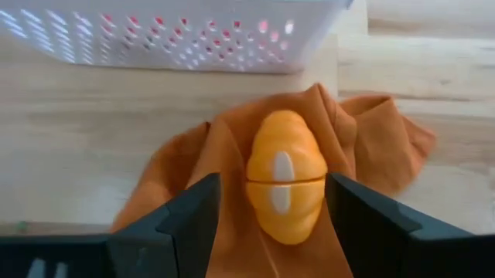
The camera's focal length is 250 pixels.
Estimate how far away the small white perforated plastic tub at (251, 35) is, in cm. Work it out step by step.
Physical span ≈ 15.4 cm
Edges: (15, 36), (325, 36)
Span in pixels = 325 - 15 = 310 px
Distance from the camera = focal length * physical span / span in pixels = 250 * 15.4 / 310 = 12.4 cm
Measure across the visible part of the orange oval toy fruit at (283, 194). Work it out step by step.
Physical span ≈ 6.9 cm
Edges: (278, 240), (293, 112)
Span in pixels = sqrt((293 - 278)^2 + (240 - 112)^2) = 129 px
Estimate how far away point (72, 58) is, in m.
0.154
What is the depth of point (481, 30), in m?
0.177
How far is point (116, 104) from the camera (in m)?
0.168
